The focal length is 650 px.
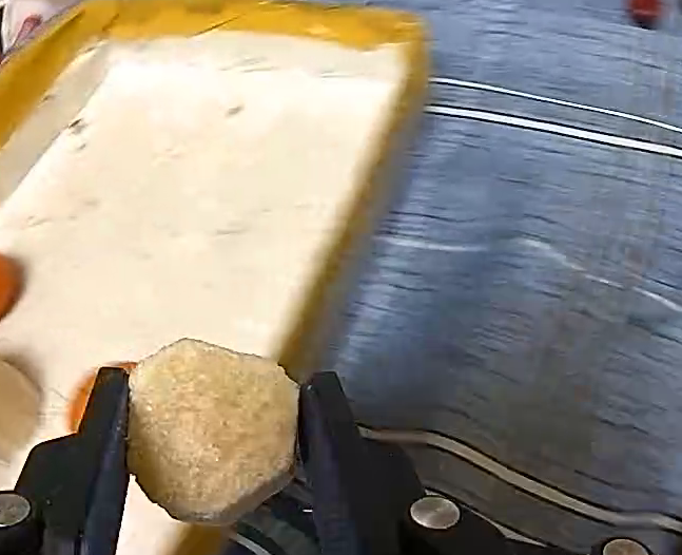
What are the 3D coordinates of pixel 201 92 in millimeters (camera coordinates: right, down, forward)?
(-67, -91, 302)

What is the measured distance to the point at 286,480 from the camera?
0.357ft

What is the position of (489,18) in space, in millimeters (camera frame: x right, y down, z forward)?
(78, -124, 297)

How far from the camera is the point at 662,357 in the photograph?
0.183 meters

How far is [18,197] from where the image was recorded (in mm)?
285

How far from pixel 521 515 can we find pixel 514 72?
7.44 inches

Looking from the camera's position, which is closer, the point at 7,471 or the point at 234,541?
the point at 234,541

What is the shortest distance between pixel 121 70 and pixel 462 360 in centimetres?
24.5

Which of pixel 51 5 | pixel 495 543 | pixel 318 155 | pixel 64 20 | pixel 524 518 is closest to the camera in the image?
pixel 495 543

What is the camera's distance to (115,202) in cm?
27.1

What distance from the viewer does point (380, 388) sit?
20.0 cm

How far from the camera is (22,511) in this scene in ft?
0.227

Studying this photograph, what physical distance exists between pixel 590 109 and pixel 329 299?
0.144m

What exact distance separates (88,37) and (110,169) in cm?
8.2

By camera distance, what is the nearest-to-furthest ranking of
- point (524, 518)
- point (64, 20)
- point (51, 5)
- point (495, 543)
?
point (495, 543) < point (524, 518) < point (64, 20) < point (51, 5)

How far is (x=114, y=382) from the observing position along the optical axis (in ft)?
0.351

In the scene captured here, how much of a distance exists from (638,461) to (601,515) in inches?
0.76

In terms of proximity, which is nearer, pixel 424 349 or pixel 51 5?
pixel 424 349

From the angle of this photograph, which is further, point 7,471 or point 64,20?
point 64,20

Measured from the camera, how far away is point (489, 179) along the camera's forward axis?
9.36 inches

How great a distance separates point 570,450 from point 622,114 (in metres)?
0.143

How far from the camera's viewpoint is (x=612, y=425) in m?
0.177

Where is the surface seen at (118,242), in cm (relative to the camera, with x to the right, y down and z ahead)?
(-9.2, -1.4, 25.6)
